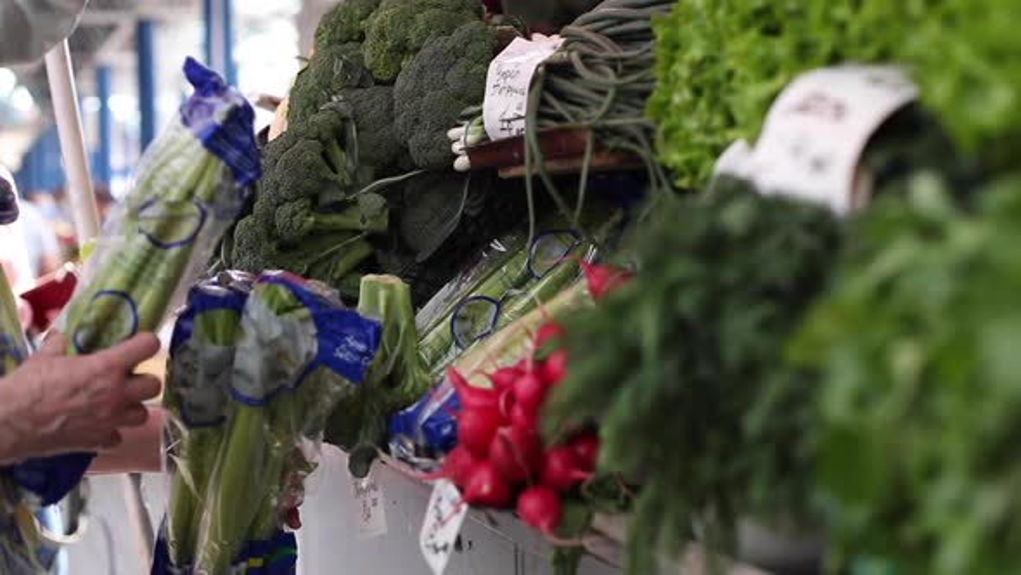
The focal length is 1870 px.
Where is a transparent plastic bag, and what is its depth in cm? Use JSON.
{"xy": [161, 236], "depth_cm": 159.1}
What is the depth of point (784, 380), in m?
1.096
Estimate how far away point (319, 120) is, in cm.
209.0
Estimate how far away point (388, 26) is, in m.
2.088
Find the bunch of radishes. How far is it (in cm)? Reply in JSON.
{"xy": [516, 435], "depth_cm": 144.3}
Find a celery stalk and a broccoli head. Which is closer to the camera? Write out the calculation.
Celery stalk: pixel (194, 440), depth ≈ 172.6 cm
Broccoli head: pixel (442, 90), depth ≈ 193.6 cm
Compare the depths: 172.6 < 193.6
Closer to the camera: celery stalk
